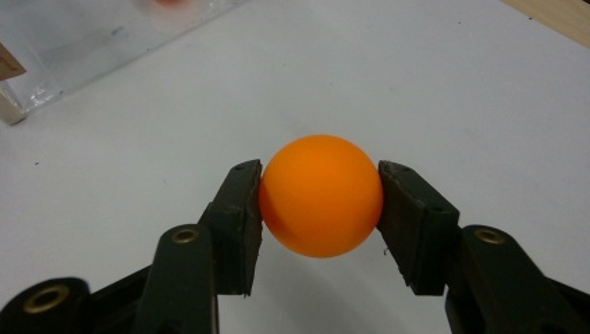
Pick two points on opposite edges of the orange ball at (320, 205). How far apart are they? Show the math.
Real size ≈ 3.4 cm
Endpoints: (320, 135), (320, 256)
Size in pixels = 256 - 135 = 121 px
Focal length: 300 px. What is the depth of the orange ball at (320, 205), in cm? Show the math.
Depth = focal length × real size / size in pixels = 300 × 3.4 / 121 = 8.4 cm
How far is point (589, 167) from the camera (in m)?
0.185
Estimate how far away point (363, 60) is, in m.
0.221
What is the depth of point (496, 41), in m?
0.233
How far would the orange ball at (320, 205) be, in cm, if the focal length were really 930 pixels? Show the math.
Depth = focal length × real size / size in pixels = 930 × 3.4 / 121 = 26.1 cm
